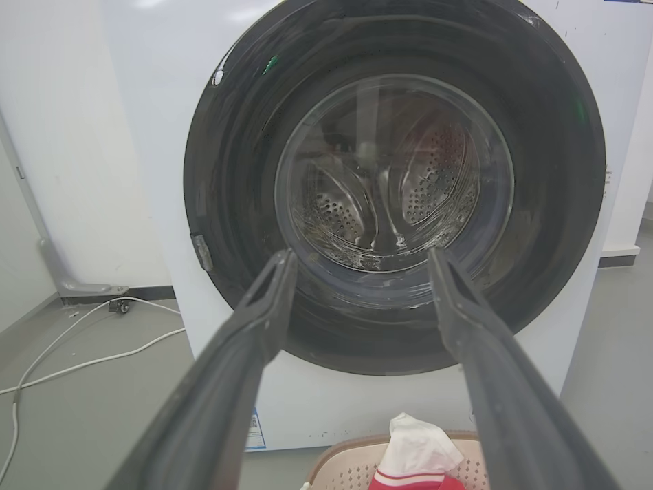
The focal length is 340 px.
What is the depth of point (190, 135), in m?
0.362
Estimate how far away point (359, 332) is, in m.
0.475
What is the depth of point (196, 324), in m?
0.485
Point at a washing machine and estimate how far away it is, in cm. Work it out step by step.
Location: (363, 131)
Edges: (157, 225), (606, 225)
Size in pixels = 606 - 157 = 449 px
True size ≈ 59.8 cm
Depth = focal length × true size / size in pixels = 340 × 59.8 / 449 = 45.3 cm
